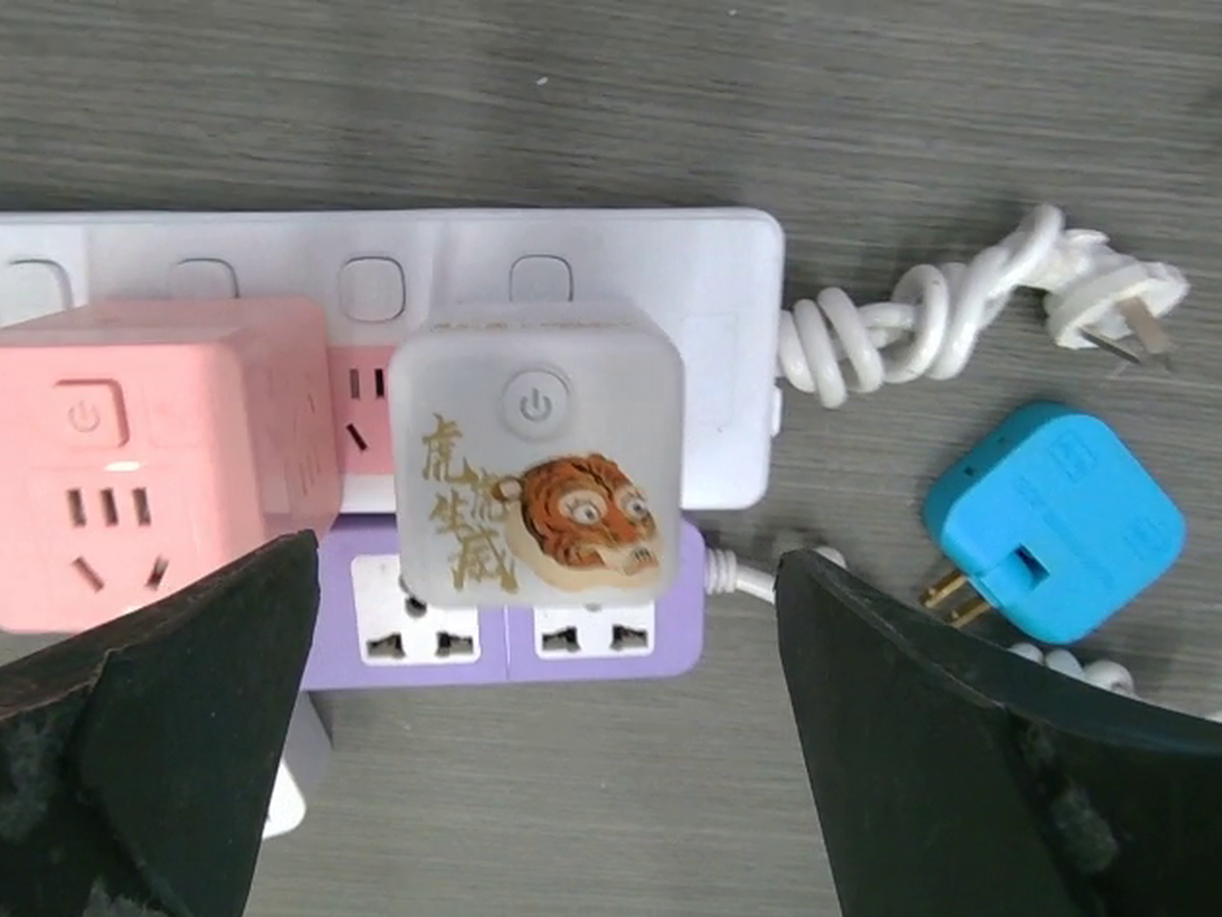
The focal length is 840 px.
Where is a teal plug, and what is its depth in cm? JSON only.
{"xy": [1053, 520], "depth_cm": 24.5}
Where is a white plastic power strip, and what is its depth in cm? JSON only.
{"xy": [0, 269], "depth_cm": 20.3}
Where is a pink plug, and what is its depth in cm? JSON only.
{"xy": [132, 414], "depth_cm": 15.4}
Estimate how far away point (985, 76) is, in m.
0.224
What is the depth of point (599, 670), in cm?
24.0
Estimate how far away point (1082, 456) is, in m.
0.240
